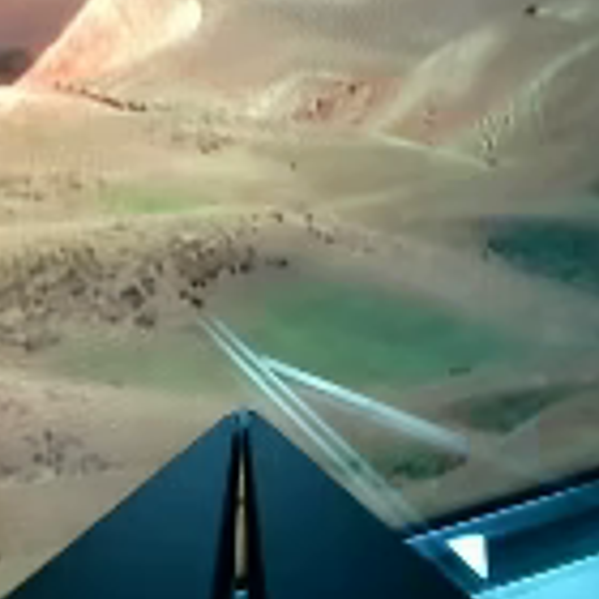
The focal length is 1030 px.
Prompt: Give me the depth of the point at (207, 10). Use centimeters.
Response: 29.5 cm

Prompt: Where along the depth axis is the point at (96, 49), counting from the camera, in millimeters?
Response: 284 mm

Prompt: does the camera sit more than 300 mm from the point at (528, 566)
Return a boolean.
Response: true

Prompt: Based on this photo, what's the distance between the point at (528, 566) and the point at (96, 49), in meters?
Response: 0.272 m

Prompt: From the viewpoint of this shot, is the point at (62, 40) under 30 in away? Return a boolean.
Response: true

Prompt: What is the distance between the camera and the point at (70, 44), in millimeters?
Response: 281 mm

